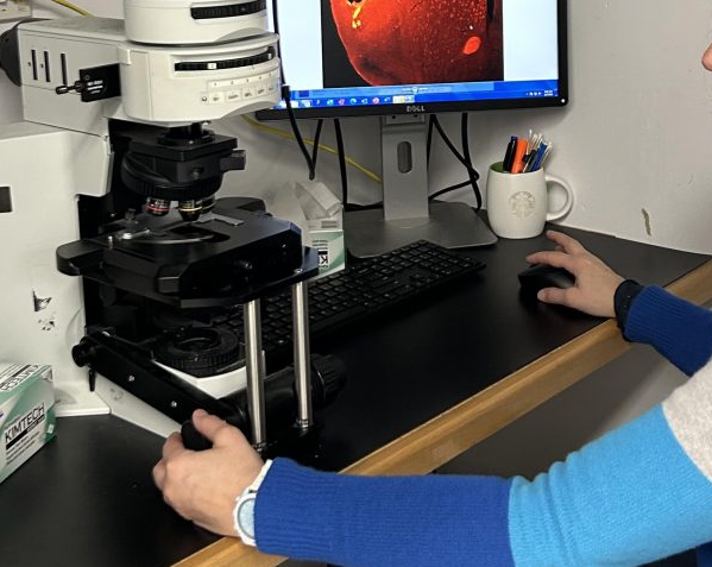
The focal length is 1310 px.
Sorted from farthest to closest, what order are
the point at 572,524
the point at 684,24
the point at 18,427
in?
the point at 684,24 → the point at 18,427 → the point at 572,524

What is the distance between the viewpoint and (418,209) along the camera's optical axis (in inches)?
83.9

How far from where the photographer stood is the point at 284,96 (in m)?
1.77

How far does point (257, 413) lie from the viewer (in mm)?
1298

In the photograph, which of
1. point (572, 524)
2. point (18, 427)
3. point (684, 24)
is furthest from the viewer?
point (684, 24)

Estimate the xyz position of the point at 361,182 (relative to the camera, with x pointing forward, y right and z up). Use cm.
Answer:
(228, 1, 18)

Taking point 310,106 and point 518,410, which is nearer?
point 518,410

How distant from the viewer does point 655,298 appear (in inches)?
66.8

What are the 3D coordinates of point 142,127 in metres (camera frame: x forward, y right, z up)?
(1.37, -0.22, 0.16)

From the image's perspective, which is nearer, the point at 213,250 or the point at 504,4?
the point at 213,250

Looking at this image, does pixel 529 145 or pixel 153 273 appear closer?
pixel 153 273

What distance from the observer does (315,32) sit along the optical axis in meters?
1.94

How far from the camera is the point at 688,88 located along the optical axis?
1937 mm

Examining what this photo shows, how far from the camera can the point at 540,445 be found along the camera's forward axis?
231cm

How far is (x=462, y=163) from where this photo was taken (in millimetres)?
2237

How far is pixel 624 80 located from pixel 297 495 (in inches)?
42.3

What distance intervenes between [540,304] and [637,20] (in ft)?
1.64

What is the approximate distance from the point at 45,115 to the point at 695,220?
1.02m

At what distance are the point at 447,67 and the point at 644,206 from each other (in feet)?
1.25

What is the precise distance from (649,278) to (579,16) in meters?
0.45

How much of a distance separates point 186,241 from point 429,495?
0.37 metres

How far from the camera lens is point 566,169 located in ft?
6.98

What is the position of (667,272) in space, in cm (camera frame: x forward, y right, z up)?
(190, 45, 2)
